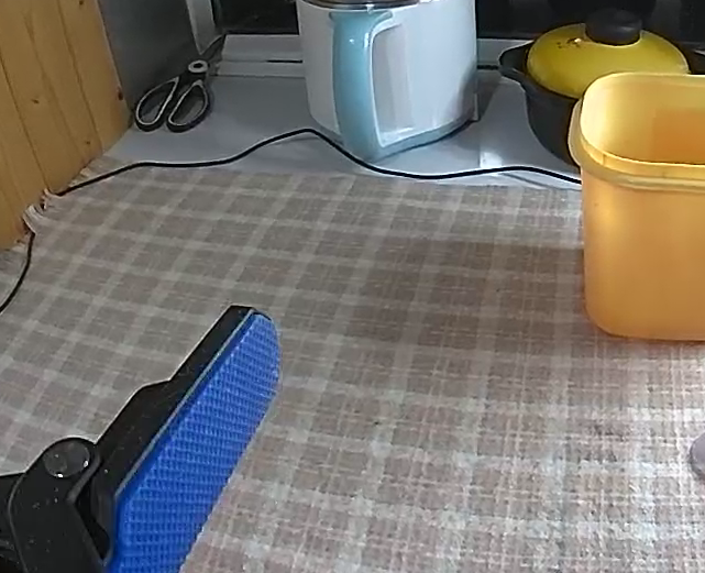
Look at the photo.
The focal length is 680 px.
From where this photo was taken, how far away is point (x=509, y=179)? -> ~55.5 cm
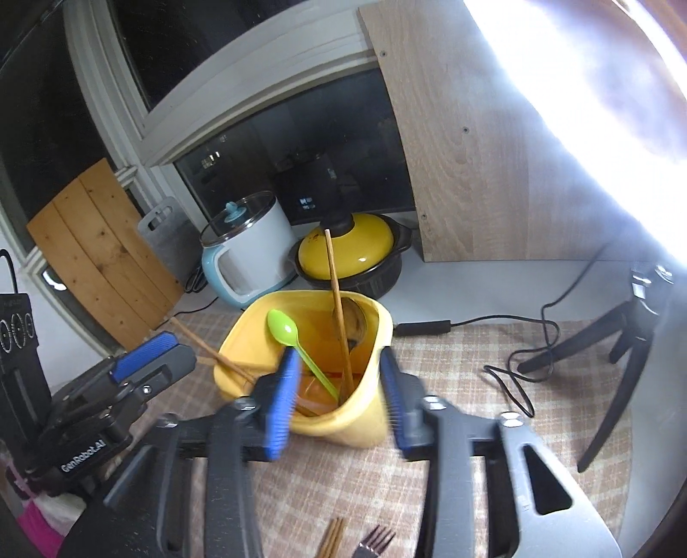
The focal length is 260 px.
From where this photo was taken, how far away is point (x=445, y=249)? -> ~38.9 cm
